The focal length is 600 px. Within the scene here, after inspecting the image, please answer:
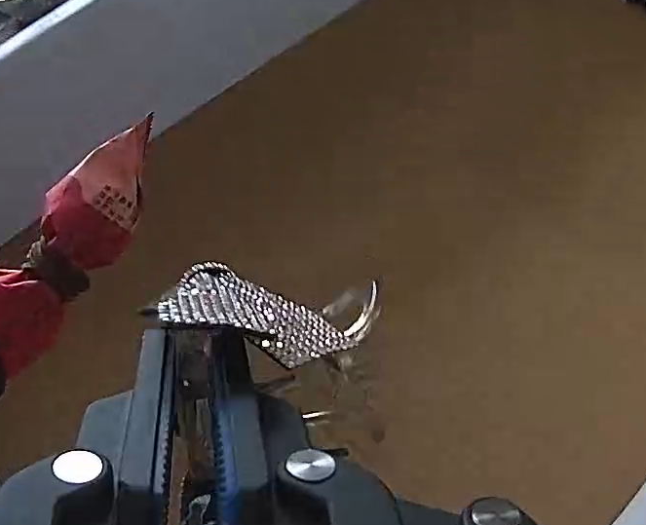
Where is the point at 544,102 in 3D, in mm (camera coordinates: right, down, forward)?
(120, -79, 296)

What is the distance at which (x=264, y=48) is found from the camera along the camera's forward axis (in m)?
0.34

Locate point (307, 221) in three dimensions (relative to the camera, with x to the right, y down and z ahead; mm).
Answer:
(-7, -19, 276)

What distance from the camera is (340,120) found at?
1.017 ft

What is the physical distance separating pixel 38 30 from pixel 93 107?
5.5 cm

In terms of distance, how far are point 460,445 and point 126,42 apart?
0.24 metres

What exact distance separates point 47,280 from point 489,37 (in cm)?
28.5

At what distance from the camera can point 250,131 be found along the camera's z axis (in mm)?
315

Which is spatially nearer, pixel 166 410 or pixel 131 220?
pixel 166 410

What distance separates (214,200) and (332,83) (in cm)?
9.8

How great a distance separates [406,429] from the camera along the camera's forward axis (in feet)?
0.71

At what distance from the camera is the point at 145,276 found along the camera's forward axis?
0.892 ft

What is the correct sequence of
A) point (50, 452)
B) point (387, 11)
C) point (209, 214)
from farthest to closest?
point (387, 11)
point (209, 214)
point (50, 452)

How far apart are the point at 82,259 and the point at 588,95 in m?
0.27

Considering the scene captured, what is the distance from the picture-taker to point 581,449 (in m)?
0.20

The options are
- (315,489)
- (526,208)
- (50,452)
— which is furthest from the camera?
(526,208)

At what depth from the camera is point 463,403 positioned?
21.9 centimetres

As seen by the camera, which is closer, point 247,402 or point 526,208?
point 247,402

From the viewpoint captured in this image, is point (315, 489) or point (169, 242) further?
point (169, 242)

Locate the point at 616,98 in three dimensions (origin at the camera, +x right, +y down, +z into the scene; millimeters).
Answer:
(163, -81, 290)

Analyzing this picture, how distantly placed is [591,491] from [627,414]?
32mm

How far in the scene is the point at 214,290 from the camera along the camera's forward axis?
129mm

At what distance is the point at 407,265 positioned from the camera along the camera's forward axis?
0.841 feet
